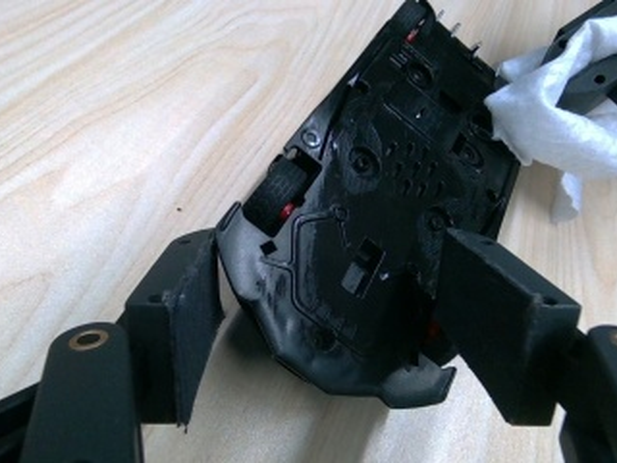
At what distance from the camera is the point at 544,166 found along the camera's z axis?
0.193 metres

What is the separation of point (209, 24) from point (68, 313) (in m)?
0.145

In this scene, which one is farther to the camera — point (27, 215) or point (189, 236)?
point (27, 215)

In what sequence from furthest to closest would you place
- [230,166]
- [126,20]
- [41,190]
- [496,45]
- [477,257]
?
1. [496,45]
2. [126,20]
3. [230,166]
4. [41,190]
5. [477,257]

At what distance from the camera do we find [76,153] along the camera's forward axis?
136 mm

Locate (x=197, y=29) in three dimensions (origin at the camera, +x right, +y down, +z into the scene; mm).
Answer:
(-50, -91, 187)

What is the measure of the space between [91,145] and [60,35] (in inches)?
2.41

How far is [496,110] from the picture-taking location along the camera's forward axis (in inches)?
4.84

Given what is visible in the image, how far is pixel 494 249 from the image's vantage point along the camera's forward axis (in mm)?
83

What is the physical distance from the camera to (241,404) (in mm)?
108

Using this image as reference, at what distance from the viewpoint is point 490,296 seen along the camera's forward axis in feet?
0.254

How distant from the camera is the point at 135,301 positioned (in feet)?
0.209

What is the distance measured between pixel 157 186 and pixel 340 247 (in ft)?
0.245

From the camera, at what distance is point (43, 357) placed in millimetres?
102

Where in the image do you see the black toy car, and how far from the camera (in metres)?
[376, 222], 0.098 metres

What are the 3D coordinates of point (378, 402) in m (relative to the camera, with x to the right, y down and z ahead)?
(0.020, 0.048, 0.117)

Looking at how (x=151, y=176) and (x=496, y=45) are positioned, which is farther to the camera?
(x=496, y=45)

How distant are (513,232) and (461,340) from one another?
3.76 inches
